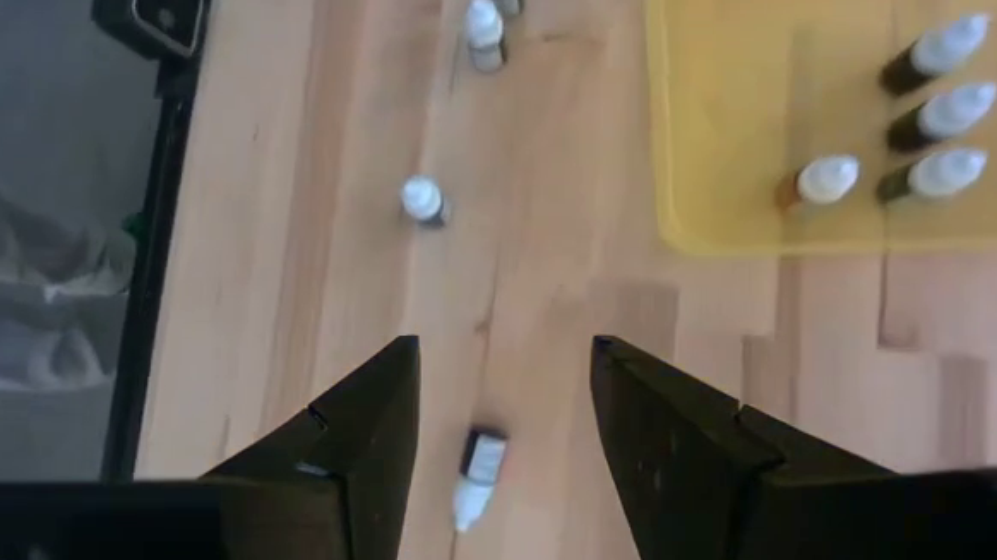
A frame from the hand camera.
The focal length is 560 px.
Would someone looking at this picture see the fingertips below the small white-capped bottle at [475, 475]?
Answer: No.
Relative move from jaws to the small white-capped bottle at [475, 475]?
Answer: 0.4 cm to the left, then 12.1 cm down, then 11.0 cm forward.
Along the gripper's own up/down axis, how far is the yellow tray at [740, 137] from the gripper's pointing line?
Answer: 2.2 cm up.
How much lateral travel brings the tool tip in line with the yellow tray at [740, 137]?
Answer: 12.5 cm to the right.
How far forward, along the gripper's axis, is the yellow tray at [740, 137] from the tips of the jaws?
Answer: Approx. 18.0 cm.
